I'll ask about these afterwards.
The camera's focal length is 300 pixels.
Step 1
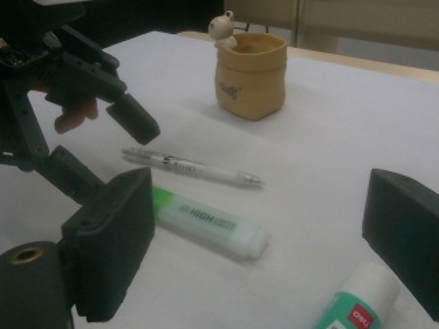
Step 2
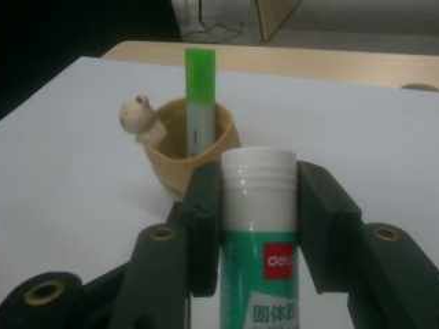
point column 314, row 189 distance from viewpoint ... 80 mm
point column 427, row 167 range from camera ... 238 mm
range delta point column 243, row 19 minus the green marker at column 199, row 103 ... 1821 mm
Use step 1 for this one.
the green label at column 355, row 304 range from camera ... 143 mm
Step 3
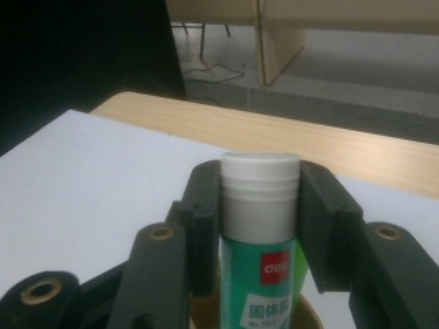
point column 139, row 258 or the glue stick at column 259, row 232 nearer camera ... Point column 139, row 258
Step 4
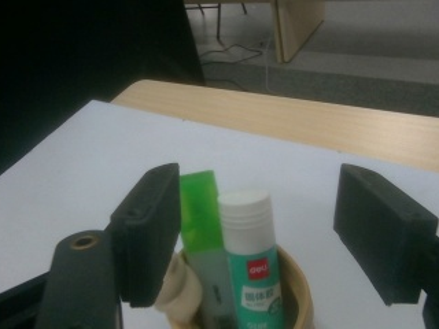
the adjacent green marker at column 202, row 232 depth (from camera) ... 153 mm
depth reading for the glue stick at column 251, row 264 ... 137 mm
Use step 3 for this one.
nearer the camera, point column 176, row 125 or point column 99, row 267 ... Point column 99, row 267
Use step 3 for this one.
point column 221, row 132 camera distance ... 387 mm
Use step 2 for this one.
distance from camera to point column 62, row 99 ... 469 mm
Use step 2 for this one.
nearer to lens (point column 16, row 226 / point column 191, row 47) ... Point column 16, row 226
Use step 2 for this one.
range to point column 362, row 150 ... 267 mm
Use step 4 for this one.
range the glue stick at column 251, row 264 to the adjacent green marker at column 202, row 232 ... 31 mm
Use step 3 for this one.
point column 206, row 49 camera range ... 2260 mm
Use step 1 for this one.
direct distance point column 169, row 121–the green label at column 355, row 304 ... 273 mm
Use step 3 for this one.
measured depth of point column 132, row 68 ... 1131 mm
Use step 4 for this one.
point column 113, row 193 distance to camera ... 328 mm
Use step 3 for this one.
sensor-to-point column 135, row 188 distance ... 310 mm
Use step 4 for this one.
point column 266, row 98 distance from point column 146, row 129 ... 170 mm
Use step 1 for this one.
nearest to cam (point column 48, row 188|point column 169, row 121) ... Point column 48, row 188
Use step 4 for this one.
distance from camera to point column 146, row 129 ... 398 mm
